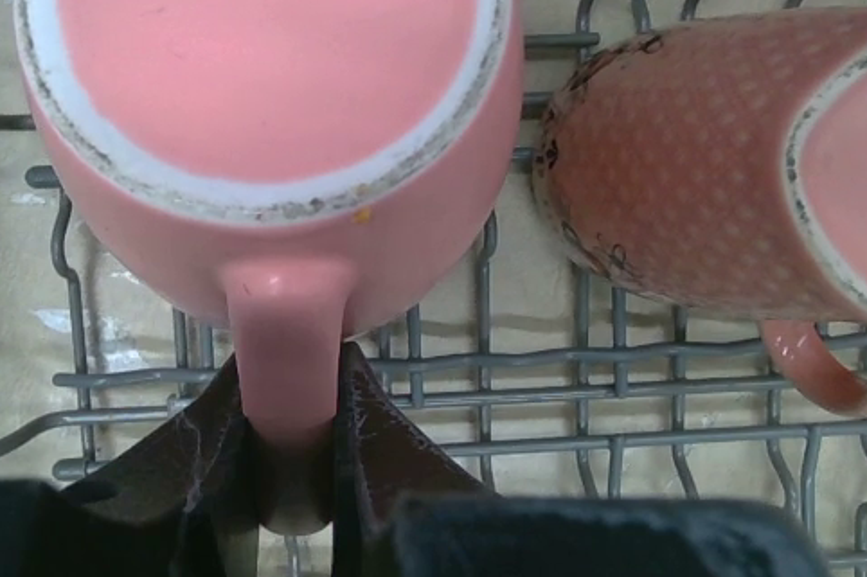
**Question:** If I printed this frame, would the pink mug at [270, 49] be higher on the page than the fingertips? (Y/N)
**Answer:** Y

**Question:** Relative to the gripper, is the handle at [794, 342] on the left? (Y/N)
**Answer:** N

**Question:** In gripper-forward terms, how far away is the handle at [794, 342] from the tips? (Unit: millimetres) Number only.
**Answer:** 12

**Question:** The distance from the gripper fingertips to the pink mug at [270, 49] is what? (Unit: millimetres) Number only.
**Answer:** 80

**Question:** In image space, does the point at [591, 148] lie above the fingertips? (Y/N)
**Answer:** Y

